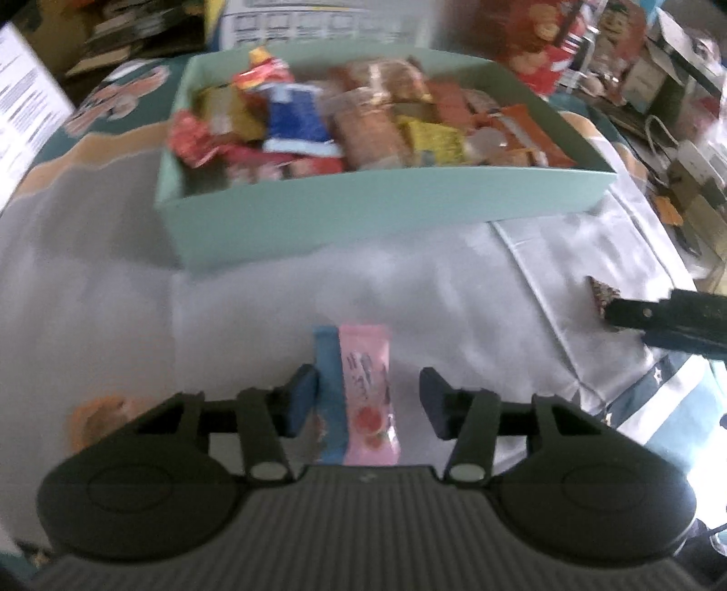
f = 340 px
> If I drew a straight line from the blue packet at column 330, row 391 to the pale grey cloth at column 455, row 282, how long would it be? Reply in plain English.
About 4.7 inches apart.
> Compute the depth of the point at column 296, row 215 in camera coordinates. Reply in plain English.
Close to 7.3 inches.
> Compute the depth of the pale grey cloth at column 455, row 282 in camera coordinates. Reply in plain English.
Roughly 8.7 inches from the viewpoint.
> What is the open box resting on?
It is resting on a grey cloth with coloured stripes.
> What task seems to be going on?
Picking up small packets
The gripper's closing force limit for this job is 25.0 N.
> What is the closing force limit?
The closing force limit is 25.0 N.
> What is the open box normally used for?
It is used for holding and storing things.
